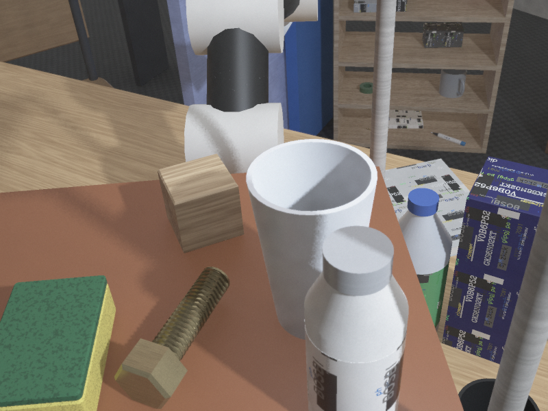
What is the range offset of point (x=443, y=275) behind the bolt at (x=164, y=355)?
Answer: Point (x=443, y=275) is farther by 31.3 cm.
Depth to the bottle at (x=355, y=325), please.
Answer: The bottle at (x=355, y=325) sits about 25.9 cm away.
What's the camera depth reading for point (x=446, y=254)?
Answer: Its depth is about 61.9 cm.
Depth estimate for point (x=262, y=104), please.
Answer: It's 72.7 cm away.
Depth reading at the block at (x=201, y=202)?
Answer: Approximately 41.1 cm.
